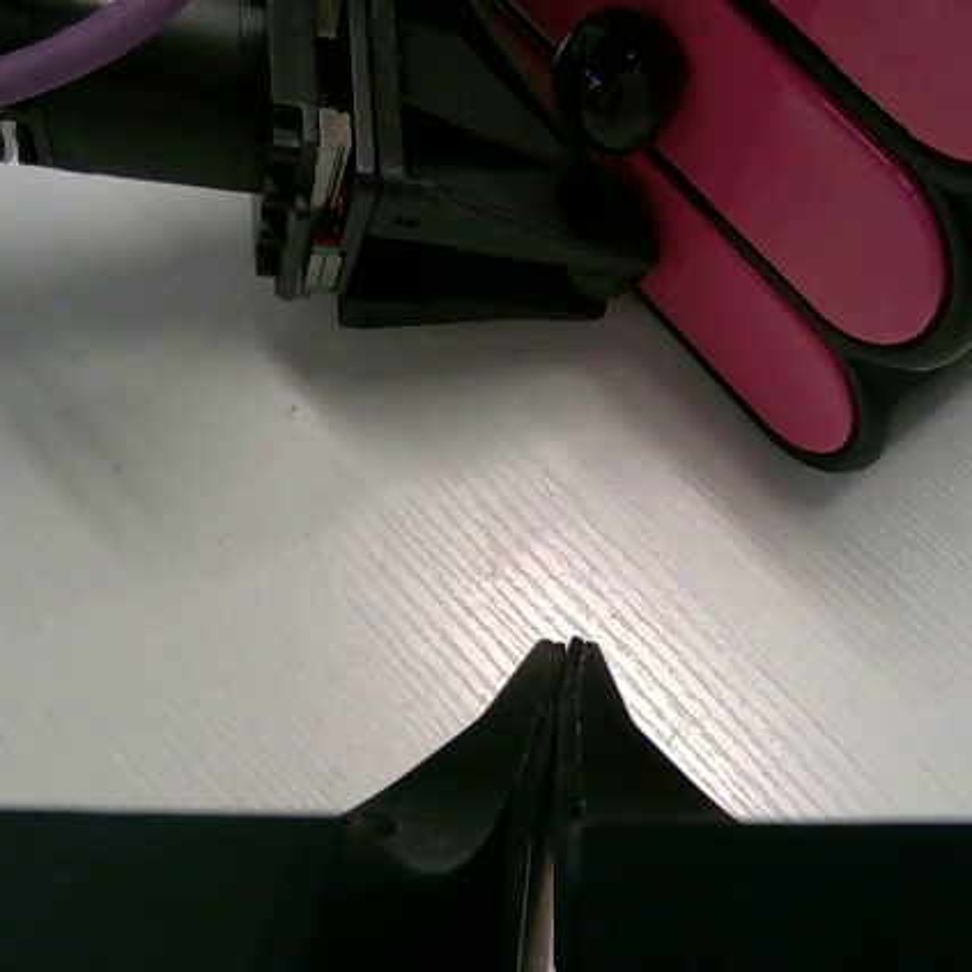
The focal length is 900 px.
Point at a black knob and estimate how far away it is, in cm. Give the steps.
Pixel: (621, 63)
Edges: (554, 81), (683, 81)
Span in pixels = 683 - 554 = 129 px
Real span ~ 2.9 cm
Depth = focal length * real span / span in pixels = 900 * 2.9 / 129 = 20.2 cm
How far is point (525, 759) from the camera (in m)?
0.096
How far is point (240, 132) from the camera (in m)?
0.210
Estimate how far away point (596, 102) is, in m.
0.201
